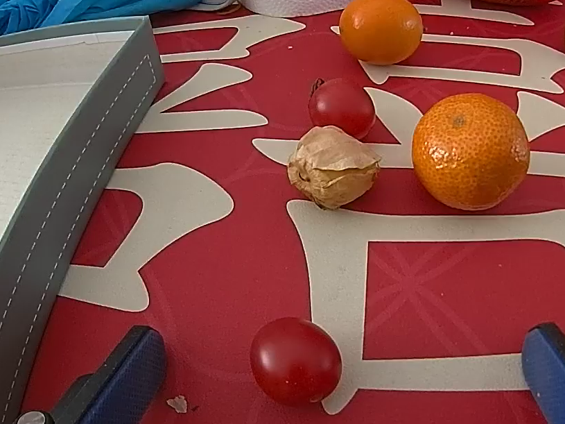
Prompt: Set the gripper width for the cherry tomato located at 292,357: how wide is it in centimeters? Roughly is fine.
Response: The physical width of the cherry tomato located at 292,357 comes out to 2 cm.

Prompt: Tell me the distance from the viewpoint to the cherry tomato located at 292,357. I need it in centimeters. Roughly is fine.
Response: In camera coordinates, the cherry tomato located at 292,357 has a depth of 9 cm.

